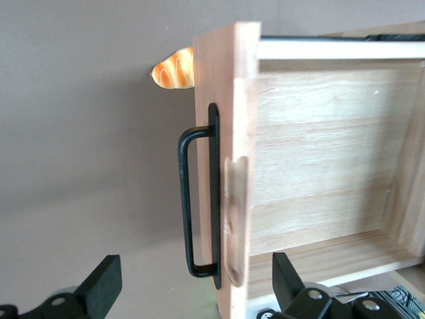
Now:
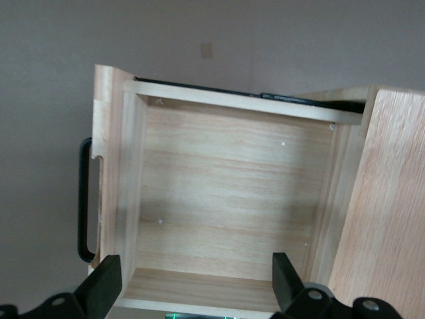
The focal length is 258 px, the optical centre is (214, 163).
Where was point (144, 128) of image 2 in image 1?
hidden
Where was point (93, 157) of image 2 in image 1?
[234, 159]
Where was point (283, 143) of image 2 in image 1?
[375, 92]
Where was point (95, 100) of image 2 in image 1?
[237, 79]
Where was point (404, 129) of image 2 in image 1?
out of view
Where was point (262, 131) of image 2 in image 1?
[356, 81]
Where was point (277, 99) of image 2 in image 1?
[401, 39]
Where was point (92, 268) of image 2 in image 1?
[235, 287]
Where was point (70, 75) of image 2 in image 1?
[53, 47]
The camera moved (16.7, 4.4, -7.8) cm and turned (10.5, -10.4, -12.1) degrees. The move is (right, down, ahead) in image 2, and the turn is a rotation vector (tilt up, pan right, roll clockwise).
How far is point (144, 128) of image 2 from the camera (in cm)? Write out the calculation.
Match in image 1: hidden, so can't triangulate
Estimated depth ~ 33.9 cm
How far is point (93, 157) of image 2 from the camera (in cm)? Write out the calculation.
Match in image 1: (234, 159)
Lens distortion: small
With the camera's turn undone = (234, 159) rotated by (-10.5, 10.4, 12.1) degrees = (278, 217)
Parallax in x = 278 - 93 = 185 px
Pixels from centre = 278 - 214 = 64 px
Depth = (focal length * move right - pixels from centre * move ahead) / parallax = (258 * 16.7 - 64 * (-7.8)) / 185 = (4308.6 - (-499.2)) / 185 = 4807.8 / 185 = 26.0 cm
